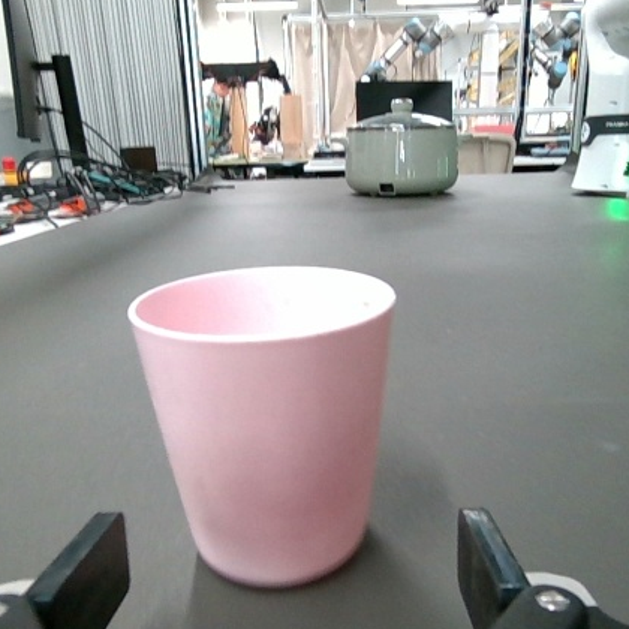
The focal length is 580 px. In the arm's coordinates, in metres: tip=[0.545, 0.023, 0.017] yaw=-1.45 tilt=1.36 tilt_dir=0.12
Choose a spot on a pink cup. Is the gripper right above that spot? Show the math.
Pink cup: pixel (264, 417)
Where the gripper would land: (296, 550)
Gap right in the image ≈ -0.004 m
Gap up in the image ≈ -0.007 m (measured parallel to the ground, though from here the point appears above the landing spot)
Image right, in the arm's axes = (cos(yaw), sin(yaw)) = (cos(-1.45), sin(-1.45)) = (0.121, -0.993)
Image up, in the arm's axes = (-sin(yaw), cos(yaw)) = (0.993, 0.121)
Move = gap right × image right + gap up × image up = -0.004 × (0.121, -0.993) + (-0.007) × (0.993, 0.121) = (-0.007, 0.003) m
New position = tip + move = (0.545, 0.023) + (-0.007, 0.003) = (0.538, 0.026) m
Length of the move = √((-0.007)² + 0.003²) = 0.008 m
Lined up (within 0.02 m)? 0.008 < 0.02, so yes
